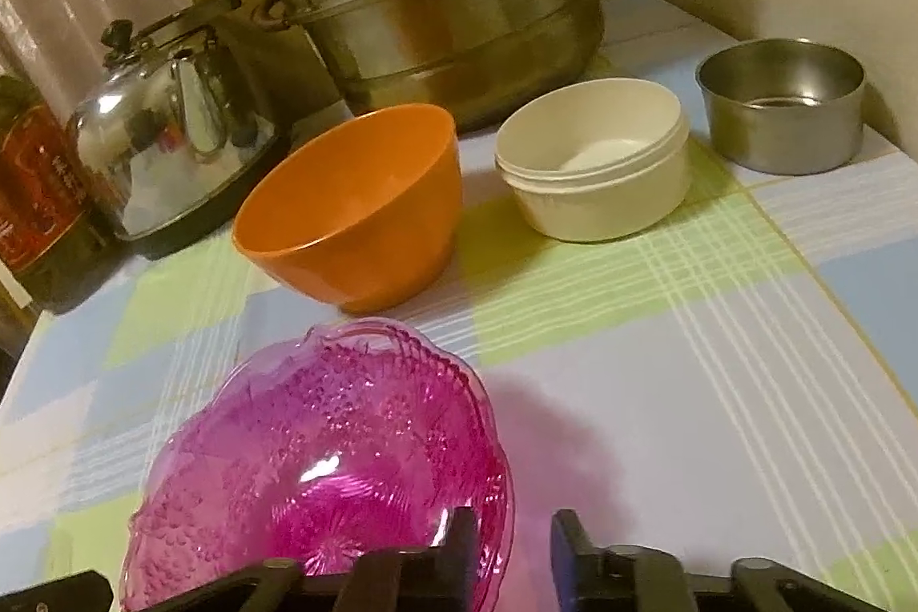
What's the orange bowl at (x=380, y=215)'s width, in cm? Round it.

Just about 12 centimetres.

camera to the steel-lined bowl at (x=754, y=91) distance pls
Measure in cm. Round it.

Around 36 centimetres.

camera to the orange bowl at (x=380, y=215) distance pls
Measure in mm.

Roughly 288 millimetres from the viewpoint.

